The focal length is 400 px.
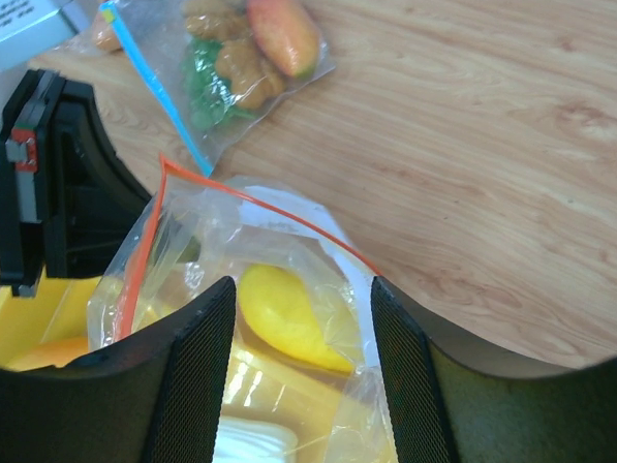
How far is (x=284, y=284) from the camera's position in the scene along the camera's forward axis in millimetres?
289

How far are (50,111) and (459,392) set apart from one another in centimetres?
18.7

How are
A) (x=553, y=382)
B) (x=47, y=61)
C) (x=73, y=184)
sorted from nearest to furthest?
1. (x=553, y=382)
2. (x=73, y=184)
3. (x=47, y=61)

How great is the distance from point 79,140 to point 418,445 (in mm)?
179

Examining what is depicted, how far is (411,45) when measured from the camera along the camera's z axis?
0.40 meters

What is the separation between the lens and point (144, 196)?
0.23 meters

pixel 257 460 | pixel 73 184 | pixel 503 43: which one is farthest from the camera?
pixel 503 43

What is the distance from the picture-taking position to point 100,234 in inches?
8.68

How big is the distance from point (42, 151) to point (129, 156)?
0.29m

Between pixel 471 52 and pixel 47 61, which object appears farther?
pixel 47 61

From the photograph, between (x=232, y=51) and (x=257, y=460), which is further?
(x=232, y=51)

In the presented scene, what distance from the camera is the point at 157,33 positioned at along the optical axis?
0.42m

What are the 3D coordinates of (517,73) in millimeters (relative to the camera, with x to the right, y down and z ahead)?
(193, -146, 367)

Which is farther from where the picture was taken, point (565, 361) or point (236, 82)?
point (236, 82)

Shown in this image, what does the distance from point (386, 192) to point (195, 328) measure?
297mm

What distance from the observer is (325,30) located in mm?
420

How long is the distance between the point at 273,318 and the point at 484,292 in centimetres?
17.8

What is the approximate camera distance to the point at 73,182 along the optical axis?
0.19 m

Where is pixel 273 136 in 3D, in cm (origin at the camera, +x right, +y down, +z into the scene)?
(-3.6, -9.6, 40.6)

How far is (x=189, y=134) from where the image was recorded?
0.40 metres

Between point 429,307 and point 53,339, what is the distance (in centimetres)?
37.3

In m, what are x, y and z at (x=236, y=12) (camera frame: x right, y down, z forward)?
(-0.072, -0.217, 0.394)

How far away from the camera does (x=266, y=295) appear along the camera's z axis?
0.29 m
